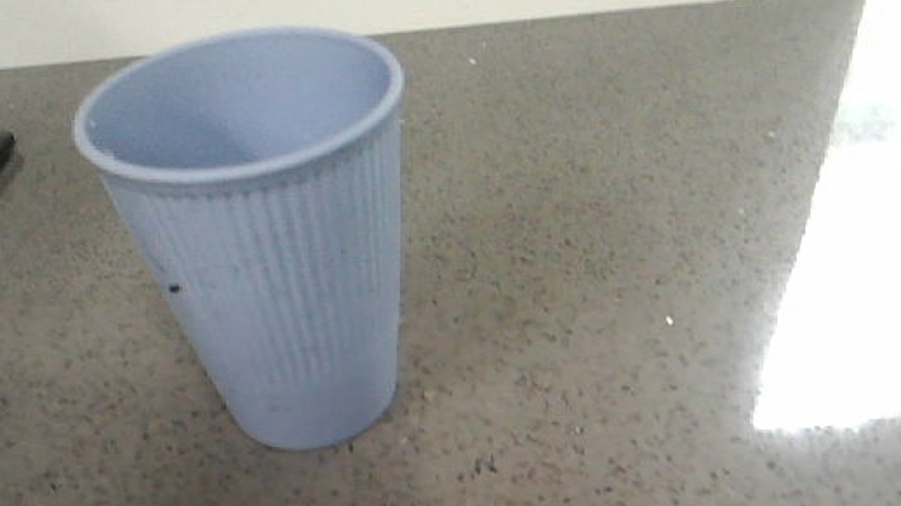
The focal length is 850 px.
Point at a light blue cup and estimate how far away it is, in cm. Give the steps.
Pixel: (242, 148)
Opposite edges: (233, 415), (239, 31)
Size in pixels = √((239 − 233)² + (415 − 31)²) = 384 px
True size ≈ 11.3 cm
Distance = focal length × true size / size in pixels = 850 × 11.3 / 384 = 25.0 cm
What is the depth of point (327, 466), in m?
0.262
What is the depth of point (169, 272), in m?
0.215
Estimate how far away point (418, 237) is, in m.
0.348
